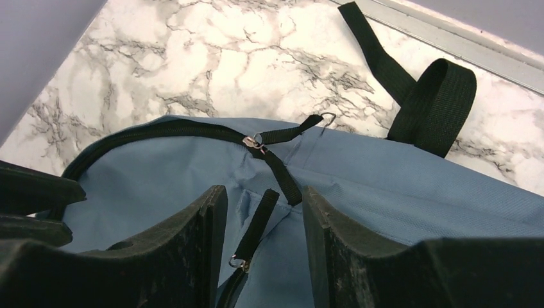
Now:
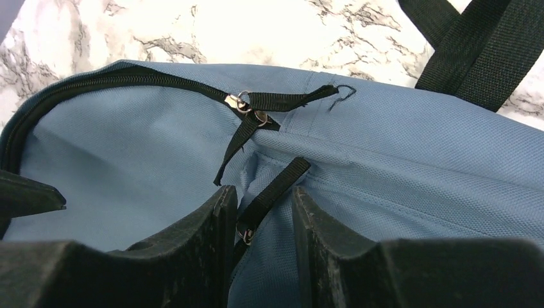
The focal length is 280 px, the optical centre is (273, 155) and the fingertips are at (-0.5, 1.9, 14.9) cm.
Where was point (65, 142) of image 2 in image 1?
[111, 180]
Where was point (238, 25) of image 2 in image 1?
[245, 87]
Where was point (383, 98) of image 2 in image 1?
[360, 142]
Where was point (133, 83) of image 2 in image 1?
[173, 133]
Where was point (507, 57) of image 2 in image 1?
[447, 116]
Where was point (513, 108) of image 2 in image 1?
[462, 151]
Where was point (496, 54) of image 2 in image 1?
[439, 114]
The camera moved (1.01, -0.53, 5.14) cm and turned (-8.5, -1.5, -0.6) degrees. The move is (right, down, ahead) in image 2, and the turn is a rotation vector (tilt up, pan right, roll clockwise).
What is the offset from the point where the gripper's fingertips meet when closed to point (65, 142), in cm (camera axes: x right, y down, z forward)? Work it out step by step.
Match in image 1: (111, 180)
Lens distortion: small
With the camera's turn undone = (111, 180) rotated by (8.5, 1.5, 0.6) degrees = (121, 137)
Parallax in x = 121 - 65 = 56 px
Pixels from centre = 121 - 273 = -152 px
Depth = (focal length * move right - pixels from centre * move ahead) / parallax = (280 * 1.01 - (-152) * 5.14) / 56 = (282.8 - (-781.28)) / 56 = 1064.08 / 56 = 19.0 cm
Right of the camera: about -14.4 cm
Down from the camera: about -0.9 cm
Offset = (right, down, depth) - fingertips = (-14.4, -0.9, 19.0) - (-0.5, 1.9, 14.9) = (-13.9, -2.8, 4.1) cm
If I closed now, would that point be between the fingertips? no
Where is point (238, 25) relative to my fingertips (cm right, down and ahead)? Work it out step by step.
Match in image 1: (245, 87)
Lens distortion: small
With the camera's turn undone = (245, 87) rotated by (8.5, 1.5, 0.6) degrees = (252, 41)
Parallax in y = 41 - 25 = 16 px
Pixels from centre = 41 - 155 = -114 px
Depth = (focal length * move down - pixels from centre * move ahead) / parallax = (280 * (-0.53) - (-114) * 5.14) / 16 = (-148.4 - (-585.96)) / 16 = 437.56 / 16 = 27.3 cm
Right of the camera = (x - centre x) * depth / focal length = (238 - 273) * 27.3 / 280 = -3.4 cm
Down from the camera = (y - centre y) * depth / focal length = (25 - 155) * 27.3 / 280 = -12.7 cm
Offset = (right, down, depth) - fingertips = (-3.4, -12.7, 27.3) - (-0.5, 1.9, 14.9) = (-2.9, -14.6, 12.4) cm
If I closed now, would that point be between the fingertips? no
